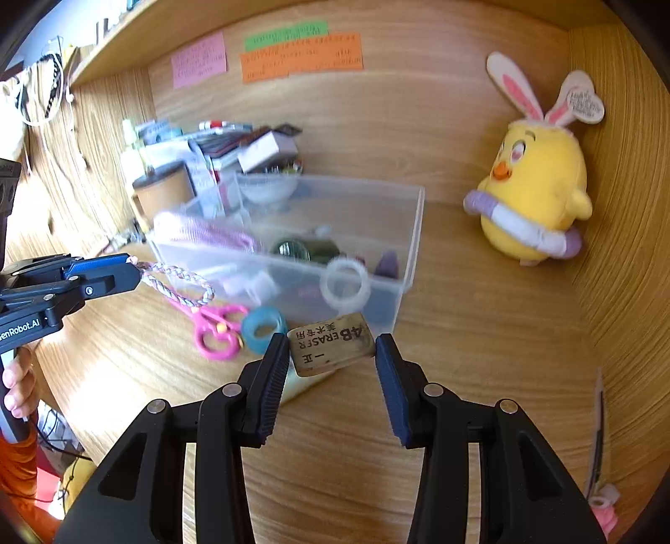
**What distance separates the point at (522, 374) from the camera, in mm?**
161 millimeters

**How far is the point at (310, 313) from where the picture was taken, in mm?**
207 millimeters

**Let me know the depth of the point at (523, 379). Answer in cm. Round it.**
16 centimeters

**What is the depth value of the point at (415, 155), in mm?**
348 millimeters

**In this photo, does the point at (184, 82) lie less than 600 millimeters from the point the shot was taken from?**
yes

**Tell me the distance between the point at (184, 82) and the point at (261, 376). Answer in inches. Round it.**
22 inches

